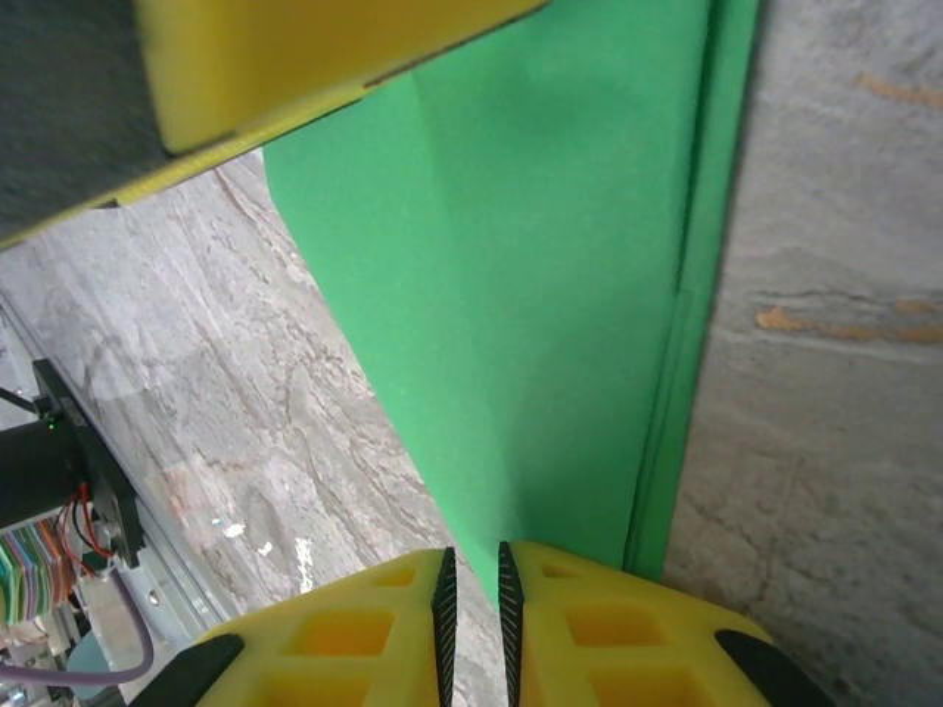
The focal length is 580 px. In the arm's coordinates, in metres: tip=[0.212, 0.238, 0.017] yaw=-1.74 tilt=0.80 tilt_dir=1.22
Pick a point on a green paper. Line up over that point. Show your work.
Green paper: pixel (506, 221)
Spot straight below the gripper: (508, 552)
Error right in the image ~ 0.002 m
Error up in the image ~ 0.056 m
Image right, in the arm's axes = (cos(yaw), sin(yaw)) = (cos(-1.74), sin(-1.74)) = (-0.168, -0.986)
Image up, in the arm's axes = (-sin(yaw), cos(yaw)) = (0.986, -0.168)
Move = error right * image right + error up * image up = 0.002 * (-0.168, -0.986) + 0.056 * (0.986, -0.168) = (0.055, -0.011) m
Target = tip + move = (0.212, 0.238) + (0.055, -0.011) = (0.267, 0.227) m
Distance to move = sqrt(0.055**2 + (-0.011)**2) = 0.056 m
Lined up already (within 0.02 m)? 0.056 >= 0.02, so no
